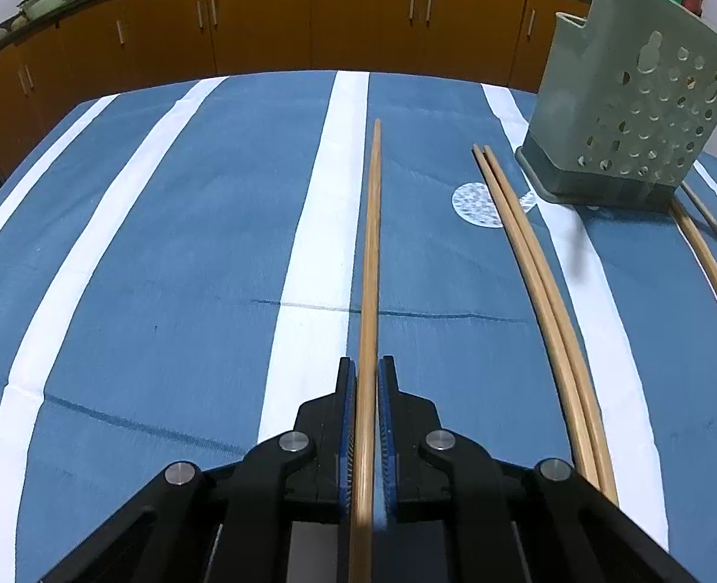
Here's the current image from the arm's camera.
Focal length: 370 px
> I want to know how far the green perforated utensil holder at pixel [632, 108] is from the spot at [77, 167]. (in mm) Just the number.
365
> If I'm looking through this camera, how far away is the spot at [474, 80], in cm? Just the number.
117.5
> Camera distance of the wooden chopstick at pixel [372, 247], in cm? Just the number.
16.5
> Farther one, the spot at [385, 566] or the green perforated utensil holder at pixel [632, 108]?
green perforated utensil holder at pixel [632, 108]
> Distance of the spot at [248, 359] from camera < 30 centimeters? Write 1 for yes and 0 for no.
1
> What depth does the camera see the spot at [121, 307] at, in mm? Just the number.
141
